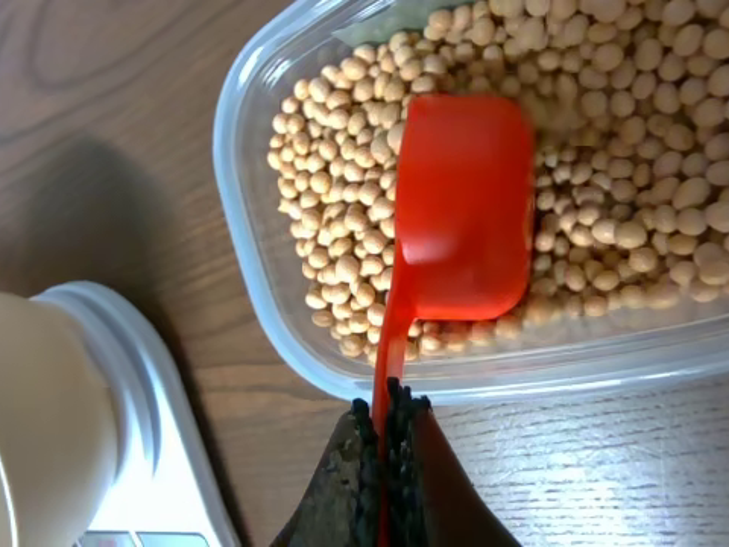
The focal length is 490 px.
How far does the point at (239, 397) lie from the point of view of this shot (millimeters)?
Approximately 274 millimeters.
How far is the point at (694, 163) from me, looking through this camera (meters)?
Approximately 0.117 meters.
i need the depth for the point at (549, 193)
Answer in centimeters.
Approximately 13.3 centimeters.
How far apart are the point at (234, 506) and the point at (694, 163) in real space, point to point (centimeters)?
Approximately 28.7 centimeters.
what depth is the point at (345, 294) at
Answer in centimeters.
Approximately 15.9 centimeters.
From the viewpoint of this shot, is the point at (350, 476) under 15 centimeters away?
Yes.
